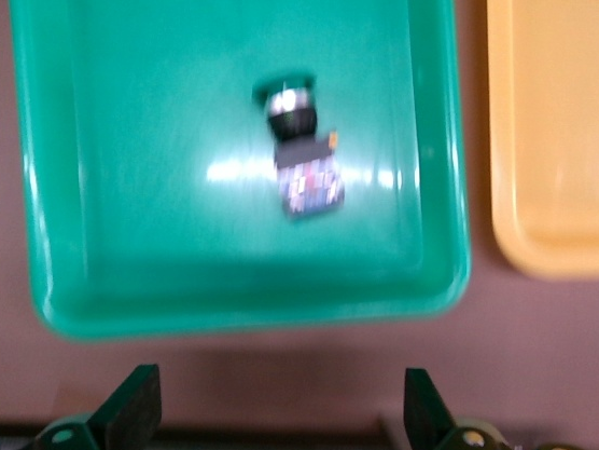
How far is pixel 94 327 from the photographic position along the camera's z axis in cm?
24.1

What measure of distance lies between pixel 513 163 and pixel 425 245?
2.75 inches

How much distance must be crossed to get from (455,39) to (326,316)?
0.585 ft

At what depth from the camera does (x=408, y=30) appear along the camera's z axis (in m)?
0.262

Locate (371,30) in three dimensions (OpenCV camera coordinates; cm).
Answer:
(4.5, -12.3, 26.2)

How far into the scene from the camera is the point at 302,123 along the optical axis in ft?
0.770

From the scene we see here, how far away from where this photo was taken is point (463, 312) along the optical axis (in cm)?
26.3

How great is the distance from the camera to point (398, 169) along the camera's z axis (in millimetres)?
262

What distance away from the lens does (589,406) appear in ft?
0.862

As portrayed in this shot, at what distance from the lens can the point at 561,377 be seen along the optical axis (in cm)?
26.3

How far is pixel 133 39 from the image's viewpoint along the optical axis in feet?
0.857

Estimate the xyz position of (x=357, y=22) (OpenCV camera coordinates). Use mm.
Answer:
(37, -128, 262)

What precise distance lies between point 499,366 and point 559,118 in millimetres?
164

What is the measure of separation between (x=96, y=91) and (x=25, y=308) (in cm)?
14.2

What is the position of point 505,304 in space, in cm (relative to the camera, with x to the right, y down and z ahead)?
(13.3, 5.1, 26.3)

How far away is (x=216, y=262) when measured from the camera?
26.1cm

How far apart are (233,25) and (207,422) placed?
250 millimetres

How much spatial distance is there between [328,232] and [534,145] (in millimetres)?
144
